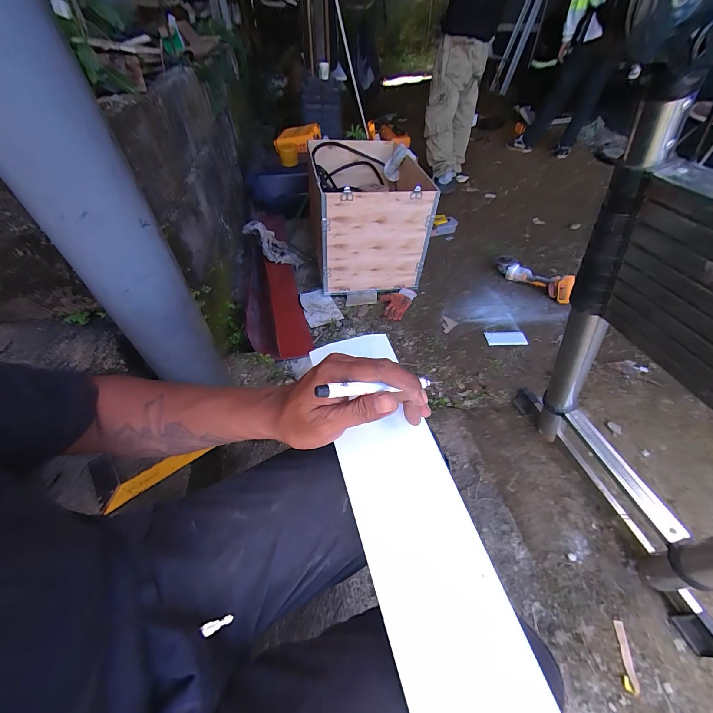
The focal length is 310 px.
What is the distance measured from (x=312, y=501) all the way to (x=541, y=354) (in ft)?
3.998

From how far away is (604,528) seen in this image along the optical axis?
80.4 cm

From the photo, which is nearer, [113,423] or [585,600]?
[113,423]

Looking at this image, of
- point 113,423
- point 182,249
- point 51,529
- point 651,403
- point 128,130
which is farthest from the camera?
point 651,403

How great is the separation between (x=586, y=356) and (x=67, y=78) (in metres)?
0.937

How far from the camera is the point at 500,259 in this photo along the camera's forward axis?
153.8 cm

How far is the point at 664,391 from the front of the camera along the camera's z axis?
107.7 centimetres

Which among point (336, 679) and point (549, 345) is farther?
point (549, 345)

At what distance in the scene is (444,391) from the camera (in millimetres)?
1120

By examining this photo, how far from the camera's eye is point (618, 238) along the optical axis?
1.424 ft

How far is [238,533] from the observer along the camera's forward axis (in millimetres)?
303

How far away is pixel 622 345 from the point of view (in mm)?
1228

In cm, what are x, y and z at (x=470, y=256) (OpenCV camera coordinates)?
(61.3, -53.3, 167.3)

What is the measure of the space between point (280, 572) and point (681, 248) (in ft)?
1.885

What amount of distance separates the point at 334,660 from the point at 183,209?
3.322ft

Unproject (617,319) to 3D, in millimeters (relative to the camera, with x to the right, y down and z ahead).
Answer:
(422, -60, 505)

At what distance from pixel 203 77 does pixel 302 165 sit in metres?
0.634

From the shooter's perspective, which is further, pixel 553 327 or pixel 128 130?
pixel 553 327

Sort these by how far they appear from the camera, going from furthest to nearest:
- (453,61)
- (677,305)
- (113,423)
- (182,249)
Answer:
(453,61) → (182,249) → (677,305) → (113,423)

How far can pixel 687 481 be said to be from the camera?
90.4cm

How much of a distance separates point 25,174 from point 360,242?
1.019m

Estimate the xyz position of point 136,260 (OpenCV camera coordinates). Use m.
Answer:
(-0.379, -0.164, 0.533)

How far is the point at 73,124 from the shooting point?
1.348 feet
